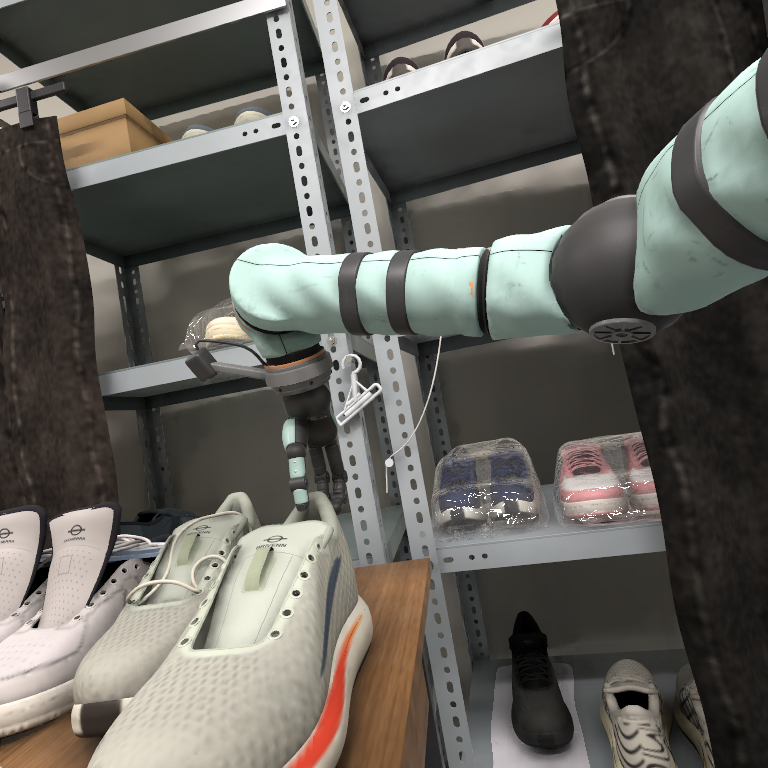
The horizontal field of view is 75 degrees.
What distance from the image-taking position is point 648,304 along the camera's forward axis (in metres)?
0.284

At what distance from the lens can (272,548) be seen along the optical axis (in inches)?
14.73

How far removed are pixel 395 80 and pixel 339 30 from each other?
0.129m

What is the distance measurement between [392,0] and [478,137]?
38.0 cm

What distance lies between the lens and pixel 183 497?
128.1 cm

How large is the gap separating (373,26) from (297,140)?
0.546 metres

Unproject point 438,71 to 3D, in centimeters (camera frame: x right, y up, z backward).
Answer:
(8.3, 47.4, -76.2)

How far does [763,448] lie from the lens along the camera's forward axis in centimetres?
58.3

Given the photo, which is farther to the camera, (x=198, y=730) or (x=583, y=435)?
(x=583, y=435)

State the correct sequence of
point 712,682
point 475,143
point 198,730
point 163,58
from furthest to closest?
point 163,58 > point 475,143 > point 712,682 > point 198,730

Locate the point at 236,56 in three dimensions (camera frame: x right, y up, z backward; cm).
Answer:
(-33.9, 75.2, -115.3)

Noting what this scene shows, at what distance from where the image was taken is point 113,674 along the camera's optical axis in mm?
338

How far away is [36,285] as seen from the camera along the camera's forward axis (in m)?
0.801

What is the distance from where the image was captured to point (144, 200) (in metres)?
1.010

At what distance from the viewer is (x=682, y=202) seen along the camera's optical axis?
0.744 feet

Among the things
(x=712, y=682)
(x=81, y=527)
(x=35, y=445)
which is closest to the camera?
(x=81, y=527)

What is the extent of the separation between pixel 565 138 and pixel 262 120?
2.093 feet

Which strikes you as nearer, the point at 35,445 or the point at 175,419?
the point at 35,445

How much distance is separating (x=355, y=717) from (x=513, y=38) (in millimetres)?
858

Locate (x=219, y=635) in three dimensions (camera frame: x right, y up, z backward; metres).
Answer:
(-0.105, -0.161, -0.322)

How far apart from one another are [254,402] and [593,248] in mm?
1070

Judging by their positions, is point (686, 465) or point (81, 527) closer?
point (81, 527)

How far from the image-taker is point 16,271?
811 mm
